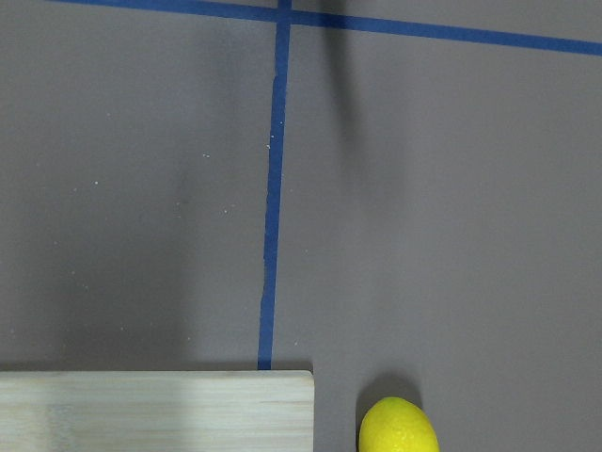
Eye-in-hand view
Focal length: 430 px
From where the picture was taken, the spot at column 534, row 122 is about 33.6 cm away.
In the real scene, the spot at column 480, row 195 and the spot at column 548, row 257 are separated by 7.4 cm, point to point.
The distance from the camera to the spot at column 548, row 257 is 33.9 cm.
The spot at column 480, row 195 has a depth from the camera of 33.2 cm.
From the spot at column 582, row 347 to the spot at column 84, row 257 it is 38.4 cm.
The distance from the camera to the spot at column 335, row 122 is 32.0 cm.
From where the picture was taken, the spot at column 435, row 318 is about 33.1 cm away.
